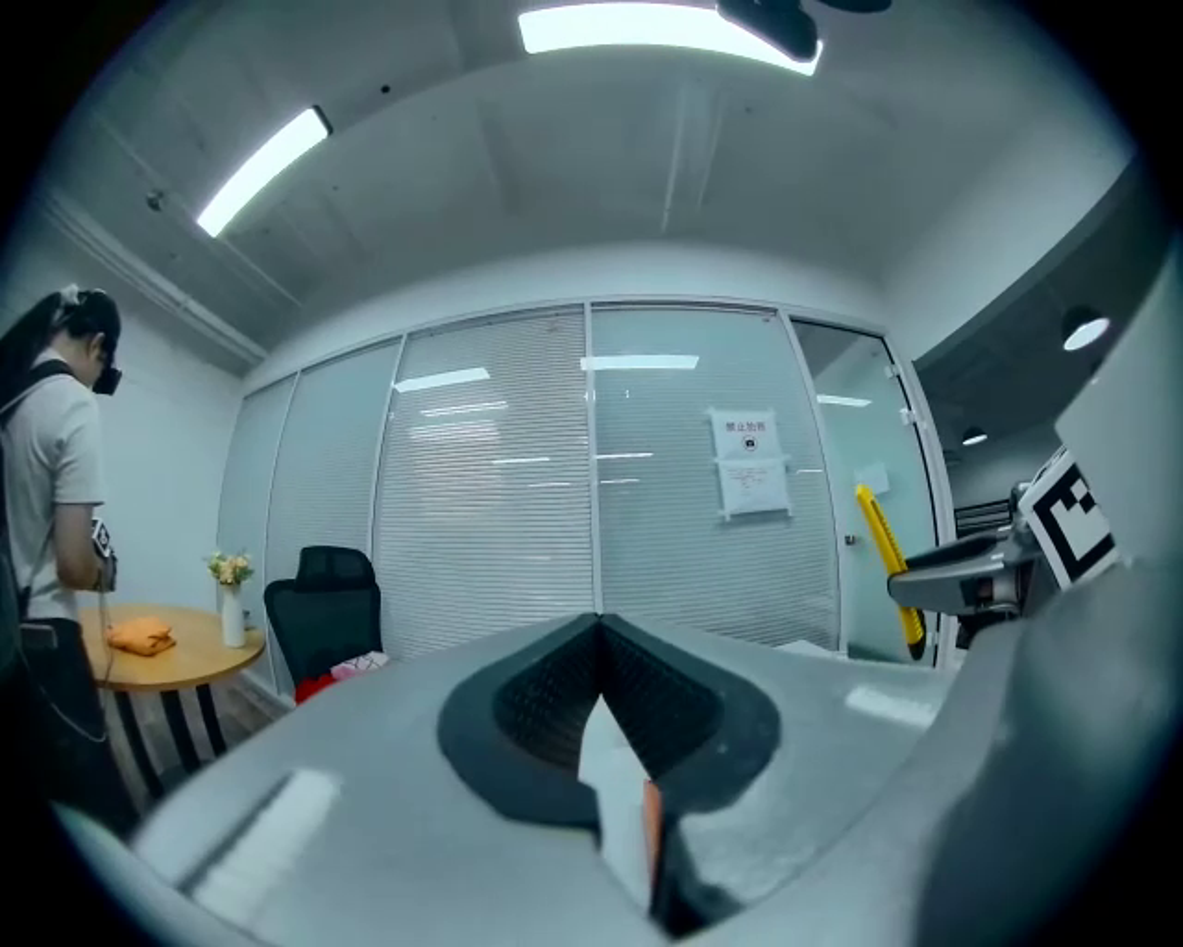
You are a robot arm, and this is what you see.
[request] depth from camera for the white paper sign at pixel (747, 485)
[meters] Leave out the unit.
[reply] 1.077
